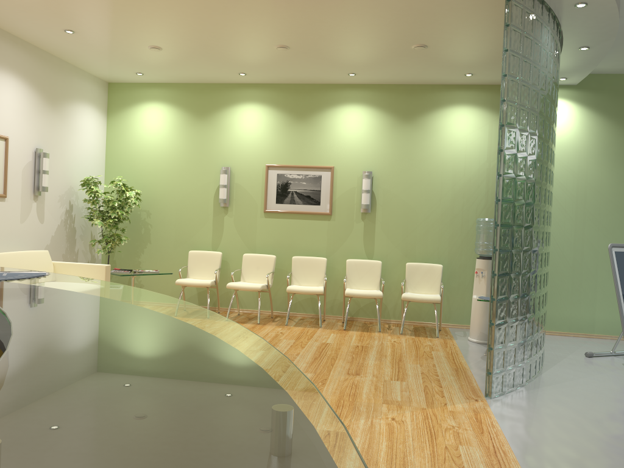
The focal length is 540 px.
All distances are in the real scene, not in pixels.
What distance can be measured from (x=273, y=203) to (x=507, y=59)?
4213mm

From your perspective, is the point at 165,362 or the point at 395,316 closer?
the point at 165,362

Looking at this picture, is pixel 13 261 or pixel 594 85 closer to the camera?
pixel 13 261

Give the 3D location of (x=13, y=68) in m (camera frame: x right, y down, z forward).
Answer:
(-3.43, -1.90, 6.22)

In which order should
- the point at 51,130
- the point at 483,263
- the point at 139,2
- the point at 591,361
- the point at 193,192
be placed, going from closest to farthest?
the point at 139,2 < the point at 591,361 < the point at 483,263 < the point at 51,130 < the point at 193,192

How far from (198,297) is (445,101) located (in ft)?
14.8

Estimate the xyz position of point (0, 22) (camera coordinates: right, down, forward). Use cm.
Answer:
(-334, -227, 579)

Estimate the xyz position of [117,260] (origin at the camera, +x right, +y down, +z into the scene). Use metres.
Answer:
(-2.95, 0.40, 8.23)

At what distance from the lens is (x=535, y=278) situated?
4.88m

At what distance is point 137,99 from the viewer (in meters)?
8.15

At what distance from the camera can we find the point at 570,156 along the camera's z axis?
7205 millimetres

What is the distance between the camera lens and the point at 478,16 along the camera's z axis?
5.04 meters

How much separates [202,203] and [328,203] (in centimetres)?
188

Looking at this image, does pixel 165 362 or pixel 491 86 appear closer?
pixel 165 362

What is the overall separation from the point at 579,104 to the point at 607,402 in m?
4.32

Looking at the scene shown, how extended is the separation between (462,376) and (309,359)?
1.46 meters

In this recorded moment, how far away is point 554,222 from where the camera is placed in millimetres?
7249

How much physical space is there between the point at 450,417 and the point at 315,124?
4.90 metres

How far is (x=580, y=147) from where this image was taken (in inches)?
283

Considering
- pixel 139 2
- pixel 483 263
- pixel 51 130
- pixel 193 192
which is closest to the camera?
pixel 139 2

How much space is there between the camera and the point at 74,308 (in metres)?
1.15

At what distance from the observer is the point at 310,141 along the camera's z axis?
775cm

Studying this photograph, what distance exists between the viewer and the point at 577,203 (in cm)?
720
